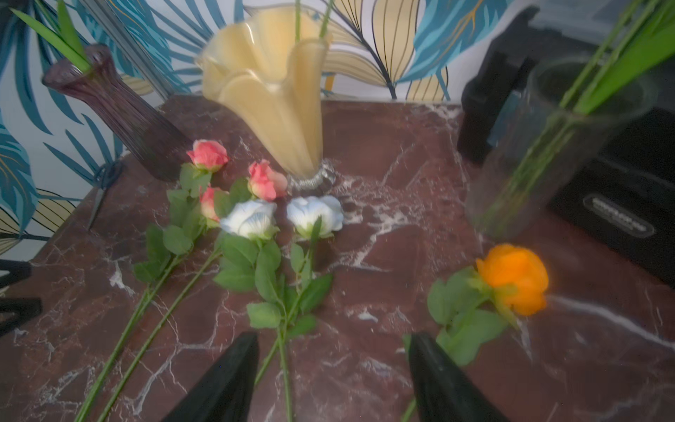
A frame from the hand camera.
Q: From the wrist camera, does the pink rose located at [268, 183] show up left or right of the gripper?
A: Left
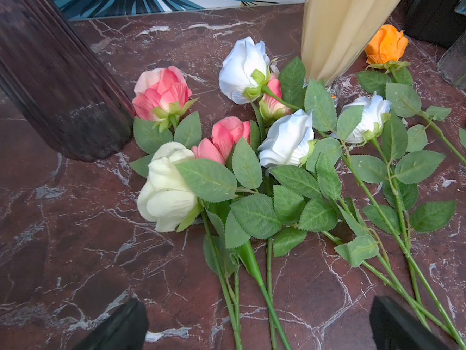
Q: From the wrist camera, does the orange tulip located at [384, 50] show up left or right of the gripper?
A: Right
